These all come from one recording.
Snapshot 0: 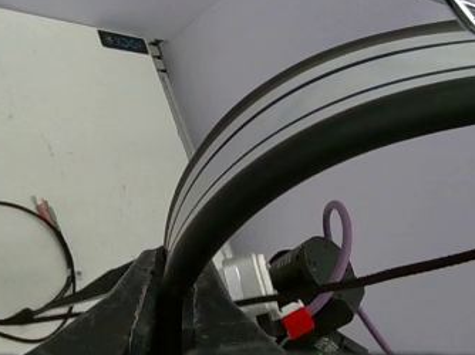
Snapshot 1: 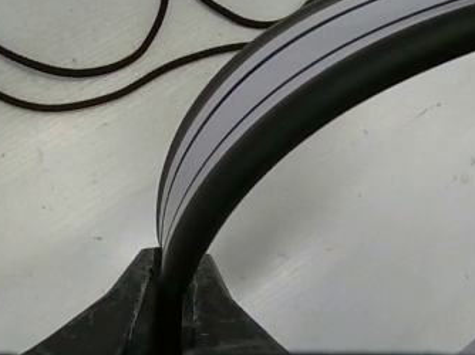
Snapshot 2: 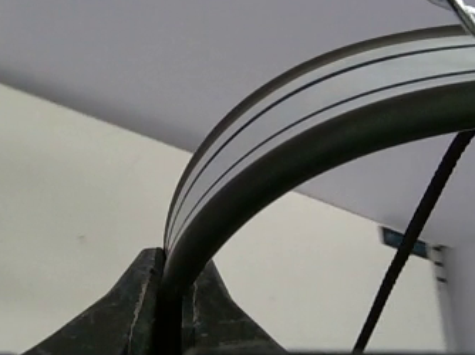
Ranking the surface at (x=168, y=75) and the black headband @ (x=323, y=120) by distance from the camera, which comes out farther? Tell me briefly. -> The surface at (x=168, y=75), I'd say.
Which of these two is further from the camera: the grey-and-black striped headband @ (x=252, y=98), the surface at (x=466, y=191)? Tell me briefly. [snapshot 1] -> Probably the surface at (x=466, y=191).
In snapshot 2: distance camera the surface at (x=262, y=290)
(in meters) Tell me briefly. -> Depth: 0.730 m.
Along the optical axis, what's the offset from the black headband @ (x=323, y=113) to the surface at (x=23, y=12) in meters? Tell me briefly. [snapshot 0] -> Around 0.728 m, I think.
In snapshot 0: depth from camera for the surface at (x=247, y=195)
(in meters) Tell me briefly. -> Maybe 0.099 m.
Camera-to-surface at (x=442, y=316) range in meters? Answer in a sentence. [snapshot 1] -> It's 0.390 m away.
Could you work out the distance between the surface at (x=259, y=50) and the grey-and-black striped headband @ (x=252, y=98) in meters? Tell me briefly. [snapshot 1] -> About 0.014 m, straight-line.
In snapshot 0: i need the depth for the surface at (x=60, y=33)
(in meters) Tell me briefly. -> Close to 0.864 m.
